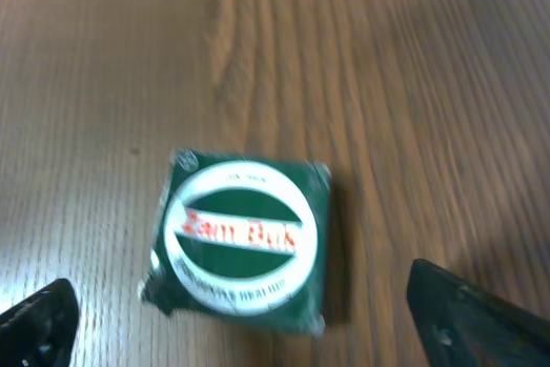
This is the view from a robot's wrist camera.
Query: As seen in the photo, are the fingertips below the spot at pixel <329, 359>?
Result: Nope.
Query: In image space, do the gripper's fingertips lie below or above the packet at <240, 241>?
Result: Below.
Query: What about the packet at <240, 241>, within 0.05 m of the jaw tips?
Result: Yep.
